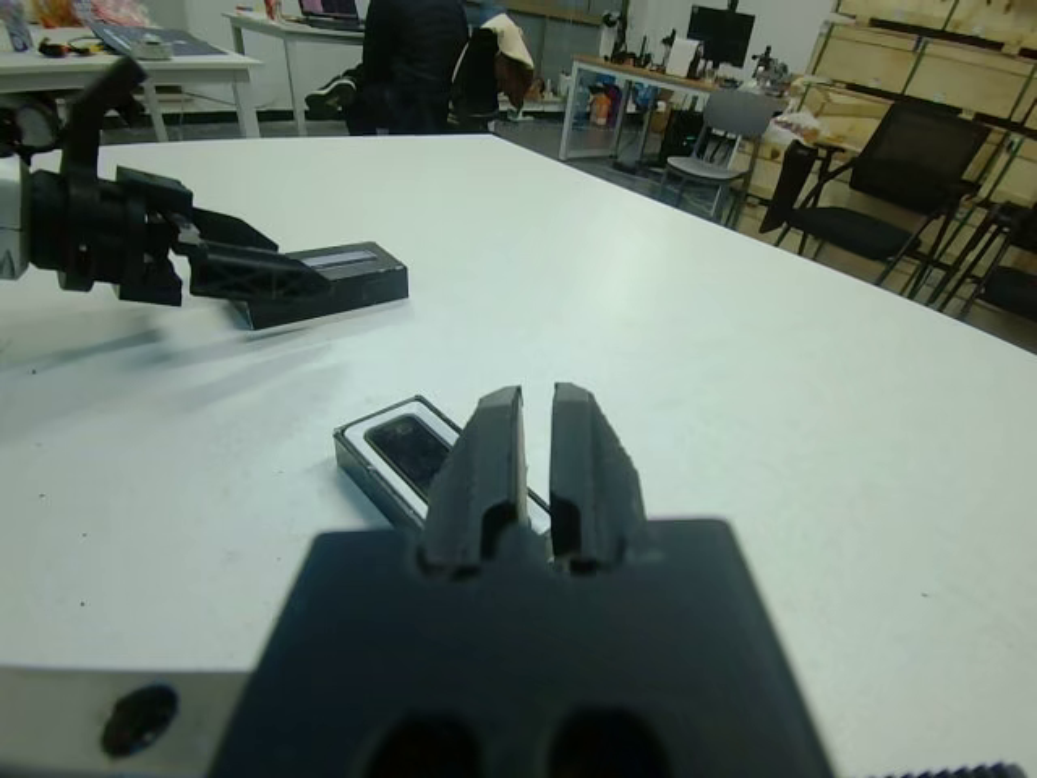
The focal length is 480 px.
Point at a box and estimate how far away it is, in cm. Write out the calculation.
Pixel: (362, 456)
Edge pixels: (364, 494), (446, 418)
Size in the image = sqrt((446 - 364)^2 + (494 - 418)^2) = 112 px
True size: about 5.1 cm
Depth = focal length * true size / size in the image = 480 * 5.1 / 112 = 21.9 cm
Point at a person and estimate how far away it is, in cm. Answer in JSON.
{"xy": [412, 65], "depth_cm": 193.1}
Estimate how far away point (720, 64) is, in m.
3.350
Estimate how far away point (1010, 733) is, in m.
0.174
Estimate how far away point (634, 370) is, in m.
0.333
